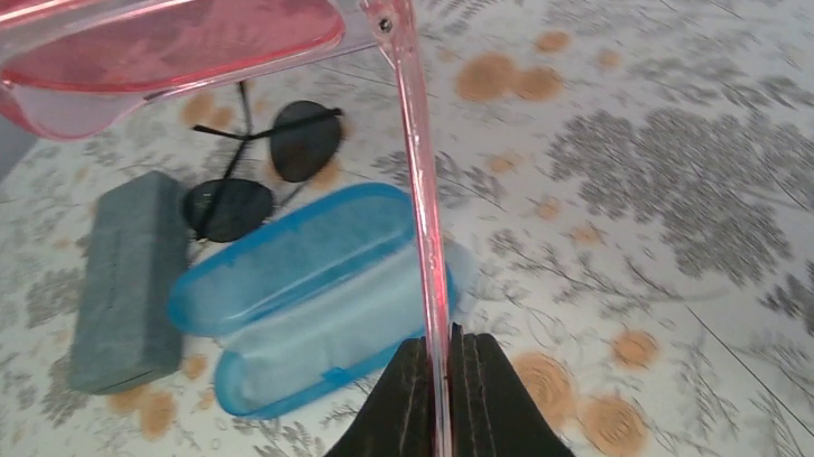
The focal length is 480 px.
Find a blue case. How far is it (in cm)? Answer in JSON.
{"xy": [304, 297], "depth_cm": 30.9}
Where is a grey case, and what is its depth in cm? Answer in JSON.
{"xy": [126, 345], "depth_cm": 31.5}
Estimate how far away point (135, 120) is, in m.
0.49
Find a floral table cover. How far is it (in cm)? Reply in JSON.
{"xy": [671, 71], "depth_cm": 31.1}
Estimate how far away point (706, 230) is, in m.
0.26
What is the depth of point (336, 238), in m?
0.29
